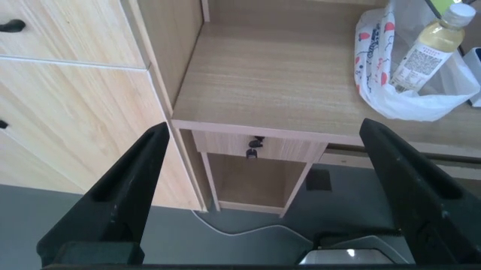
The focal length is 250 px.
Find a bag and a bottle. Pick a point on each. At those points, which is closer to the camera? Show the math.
Bag: pixel (449, 88), depth ≈ 44.9 cm
Bottle: pixel (441, 37), depth ≈ 40.5 cm
Depths: 40.5 < 44.9
Closer to the camera: bottle
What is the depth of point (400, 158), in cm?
9.8
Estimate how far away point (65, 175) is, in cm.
85.6
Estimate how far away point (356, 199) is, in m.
1.136
